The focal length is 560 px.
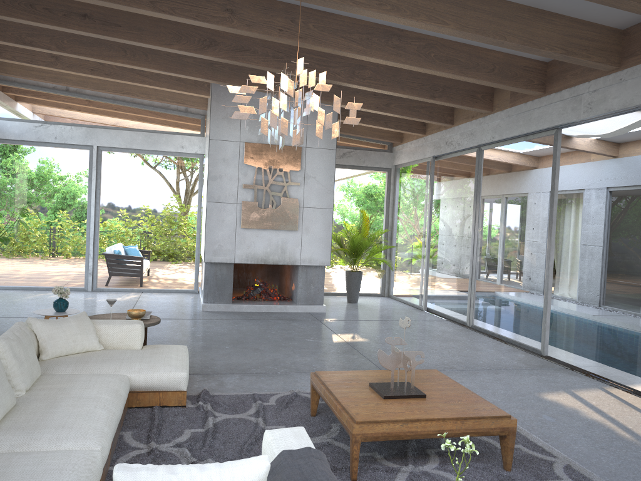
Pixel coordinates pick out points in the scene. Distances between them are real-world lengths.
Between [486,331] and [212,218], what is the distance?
445 cm

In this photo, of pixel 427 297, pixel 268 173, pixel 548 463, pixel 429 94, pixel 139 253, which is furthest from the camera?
pixel 139 253

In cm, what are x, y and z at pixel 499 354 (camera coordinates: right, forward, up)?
(215, 665, -137)

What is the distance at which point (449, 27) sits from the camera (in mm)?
5031

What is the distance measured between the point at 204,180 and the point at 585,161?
8.26m

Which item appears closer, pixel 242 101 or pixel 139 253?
pixel 242 101

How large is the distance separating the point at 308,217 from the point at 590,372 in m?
4.71

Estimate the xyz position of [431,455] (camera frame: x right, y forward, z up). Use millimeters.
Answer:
(715, 3570, -1383)

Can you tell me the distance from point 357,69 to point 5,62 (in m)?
6.15

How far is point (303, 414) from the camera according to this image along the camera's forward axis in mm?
4226

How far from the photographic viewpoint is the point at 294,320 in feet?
27.2

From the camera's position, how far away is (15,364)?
3403mm

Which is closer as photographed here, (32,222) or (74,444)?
(74,444)

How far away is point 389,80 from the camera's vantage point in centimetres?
738

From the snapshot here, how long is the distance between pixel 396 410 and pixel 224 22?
168 inches

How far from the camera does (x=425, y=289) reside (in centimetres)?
985

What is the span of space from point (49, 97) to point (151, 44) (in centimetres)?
441

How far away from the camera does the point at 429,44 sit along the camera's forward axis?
6245 mm

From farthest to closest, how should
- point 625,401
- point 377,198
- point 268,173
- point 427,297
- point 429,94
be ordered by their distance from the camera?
point 377,198
point 427,297
point 268,173
point 429,94
point 625,401

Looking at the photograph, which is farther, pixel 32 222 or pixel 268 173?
pixel 32 222

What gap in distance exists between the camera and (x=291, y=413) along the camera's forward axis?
4.24 m

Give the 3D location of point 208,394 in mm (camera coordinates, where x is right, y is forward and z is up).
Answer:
(-912, 4507, -1253)

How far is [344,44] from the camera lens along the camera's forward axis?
6.02 m
